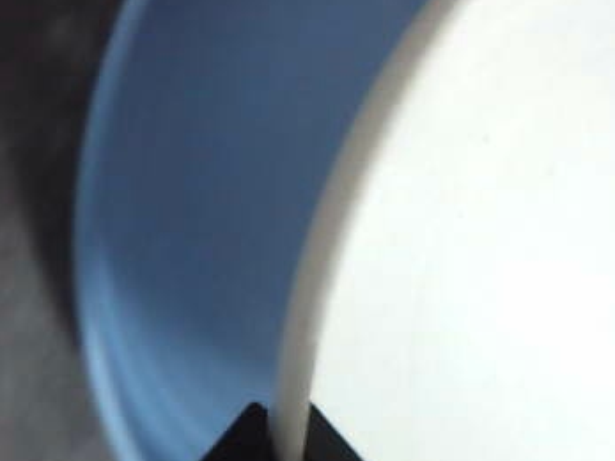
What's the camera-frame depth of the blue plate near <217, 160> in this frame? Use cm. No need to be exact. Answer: It's roughly 17 cm from the lens.
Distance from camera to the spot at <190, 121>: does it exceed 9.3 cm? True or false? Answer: true
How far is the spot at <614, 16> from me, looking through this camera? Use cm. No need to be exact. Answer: 13 cm or so.
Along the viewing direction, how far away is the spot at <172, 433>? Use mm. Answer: Approximately 185 mm.
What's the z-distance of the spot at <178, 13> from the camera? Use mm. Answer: About 162 mm.
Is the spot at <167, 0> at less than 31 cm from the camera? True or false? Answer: true
